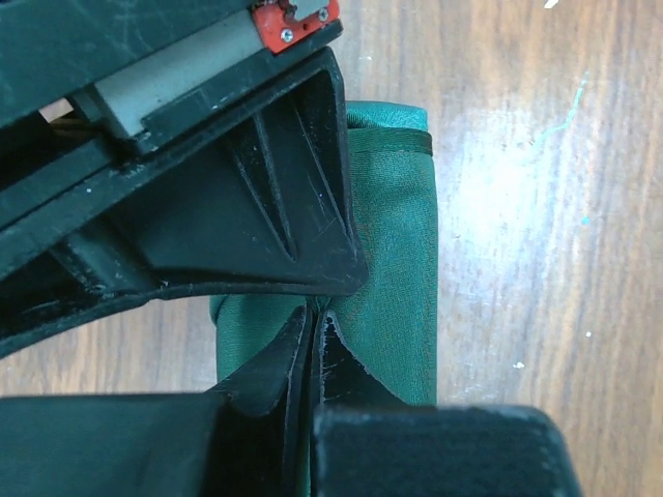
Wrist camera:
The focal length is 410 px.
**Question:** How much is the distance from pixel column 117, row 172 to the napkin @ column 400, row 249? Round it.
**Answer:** 4 in

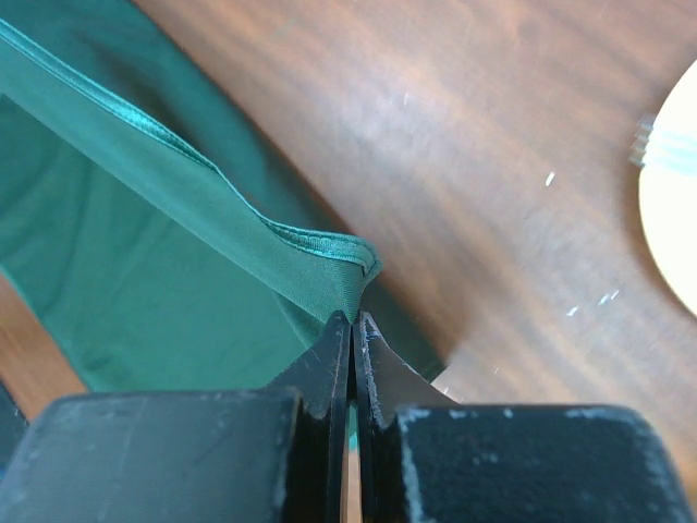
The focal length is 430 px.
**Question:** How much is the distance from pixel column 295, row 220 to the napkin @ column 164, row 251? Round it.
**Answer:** 6 in

